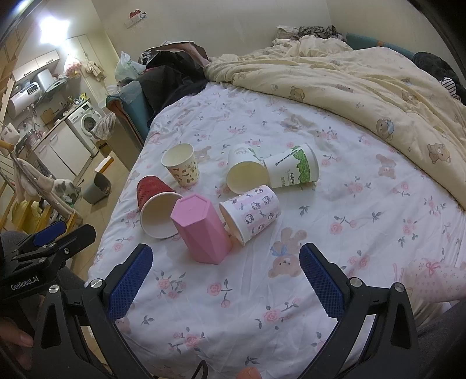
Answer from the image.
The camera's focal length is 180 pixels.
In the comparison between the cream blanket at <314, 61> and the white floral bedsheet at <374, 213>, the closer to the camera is the white floral bedsheet.
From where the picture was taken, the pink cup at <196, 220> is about 19.8 cm away.
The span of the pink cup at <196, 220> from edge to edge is 5.3 cm.
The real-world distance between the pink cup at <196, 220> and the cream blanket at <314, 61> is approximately 85.2 cm.
